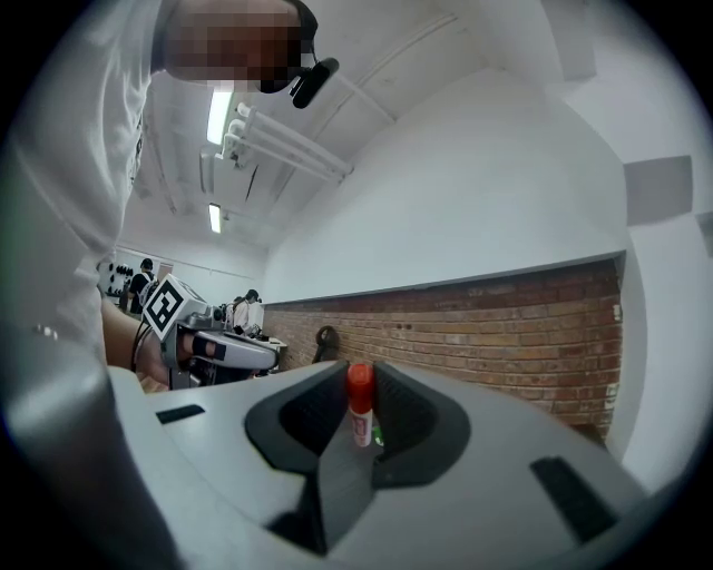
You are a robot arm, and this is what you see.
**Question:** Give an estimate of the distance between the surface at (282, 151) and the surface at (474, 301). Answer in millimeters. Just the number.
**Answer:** 2181

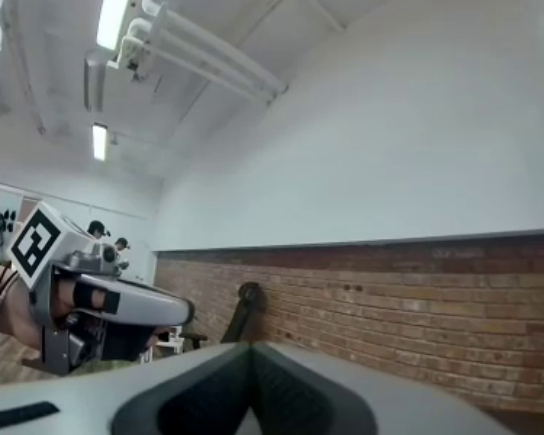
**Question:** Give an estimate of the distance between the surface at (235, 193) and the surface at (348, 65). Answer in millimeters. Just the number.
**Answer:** 1365

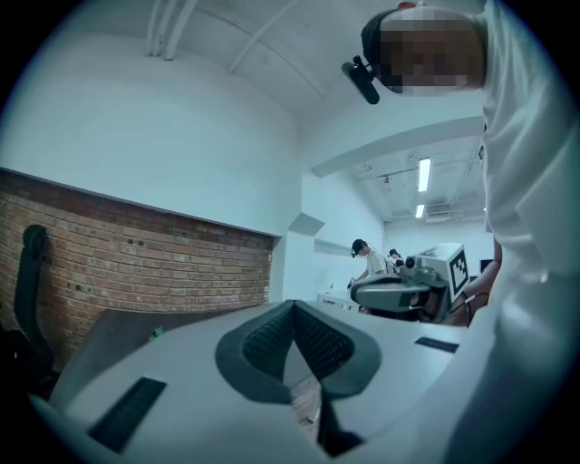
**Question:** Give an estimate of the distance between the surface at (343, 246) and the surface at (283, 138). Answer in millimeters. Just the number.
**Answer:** 1721

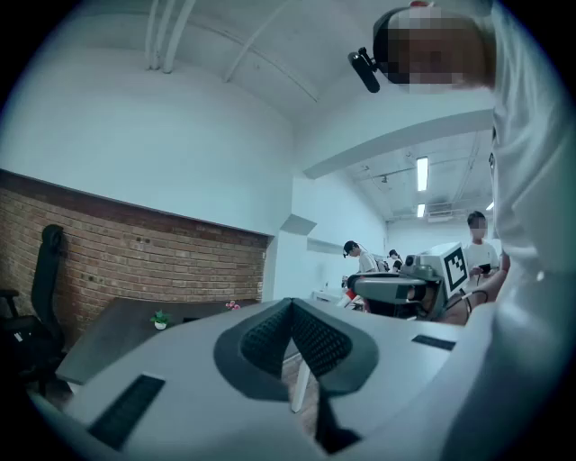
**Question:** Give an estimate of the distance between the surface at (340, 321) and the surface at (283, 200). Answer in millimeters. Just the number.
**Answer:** 1293

